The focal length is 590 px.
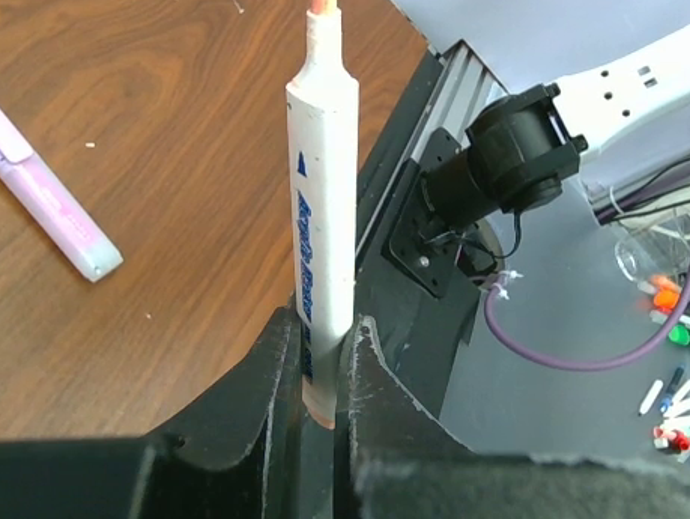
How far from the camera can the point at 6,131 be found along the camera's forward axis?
0.305m

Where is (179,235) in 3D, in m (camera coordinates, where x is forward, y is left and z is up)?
(0.371, 0.104, 0.016)

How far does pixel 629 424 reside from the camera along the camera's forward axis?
2.072ft

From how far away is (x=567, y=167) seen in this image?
44.4 centimetres

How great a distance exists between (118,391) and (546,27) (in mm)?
633

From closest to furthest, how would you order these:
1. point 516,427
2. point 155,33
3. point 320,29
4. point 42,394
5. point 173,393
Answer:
point 320,29 → point 42,394 → point 173,393 → point 155,33 → point 516,427

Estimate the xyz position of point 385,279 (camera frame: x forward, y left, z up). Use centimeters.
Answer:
(47.6, -3.3, -1.5)

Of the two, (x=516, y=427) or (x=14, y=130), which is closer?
(x=14, y=130)

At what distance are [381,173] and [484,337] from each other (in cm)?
17.5

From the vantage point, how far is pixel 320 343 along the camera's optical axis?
5.20 inches

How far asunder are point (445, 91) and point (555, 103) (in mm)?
246

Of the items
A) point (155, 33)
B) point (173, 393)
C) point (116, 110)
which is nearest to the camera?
point (173, 393)

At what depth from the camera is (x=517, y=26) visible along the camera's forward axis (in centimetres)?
70.2

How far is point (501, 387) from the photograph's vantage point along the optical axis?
1.689ft

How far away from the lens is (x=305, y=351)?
0.447 feet

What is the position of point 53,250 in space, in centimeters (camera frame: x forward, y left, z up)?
(31.7, 15.7, 0.5)

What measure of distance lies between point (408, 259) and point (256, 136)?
160 millimetres

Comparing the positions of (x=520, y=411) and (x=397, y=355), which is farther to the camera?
(x=520, y=411)

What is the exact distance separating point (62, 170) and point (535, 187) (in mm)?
335

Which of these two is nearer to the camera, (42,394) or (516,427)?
(42,394)

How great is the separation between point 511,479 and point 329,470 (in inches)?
14.21

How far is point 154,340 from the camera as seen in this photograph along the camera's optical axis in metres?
0.336

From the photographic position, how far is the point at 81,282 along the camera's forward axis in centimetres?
32.1
